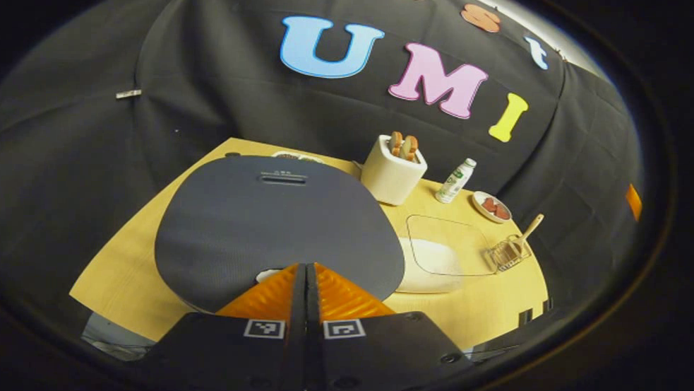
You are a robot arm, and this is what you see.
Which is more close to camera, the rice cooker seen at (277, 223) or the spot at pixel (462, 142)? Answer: I'd say the rice cooker seen at (277, 223).
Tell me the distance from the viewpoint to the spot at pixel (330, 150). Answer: Around 0.85 m.
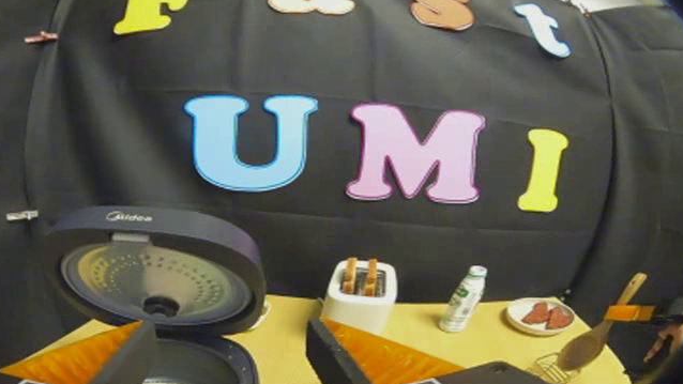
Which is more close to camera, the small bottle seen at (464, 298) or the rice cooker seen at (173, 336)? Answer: I'd say the rice cooker.
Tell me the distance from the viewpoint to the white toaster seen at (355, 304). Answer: Around 0.59 m.
